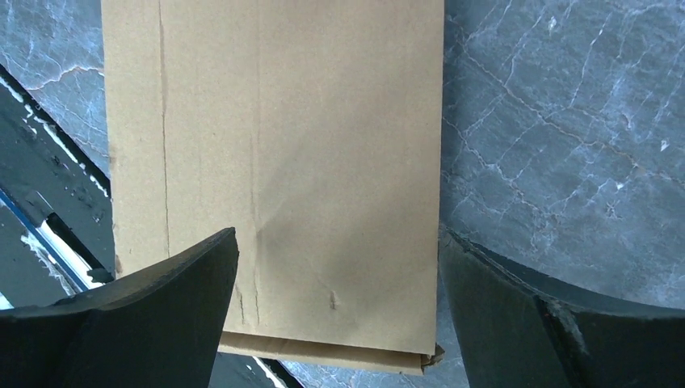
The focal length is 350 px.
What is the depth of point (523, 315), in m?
0.080
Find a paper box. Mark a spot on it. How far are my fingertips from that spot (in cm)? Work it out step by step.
Where the fingertips would meet: at (337, 234), depth ≈ 15.0 cm
Paper box: at (275, 154), depth ≈ 15.9 cm
Forward = object depth - fingertip depth = 15.9 - 15.0 = 0.9 cm
Right of the fingertips ≈ -2.8 cm
Down from the fingertips ≈ -3.5 cm
Total distance = √(forward² + right² + down²) = √(0.9² + (-2.8)² + (-3.5)²) = 4.6 cm
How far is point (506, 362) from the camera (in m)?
0.088
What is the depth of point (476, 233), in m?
0.174
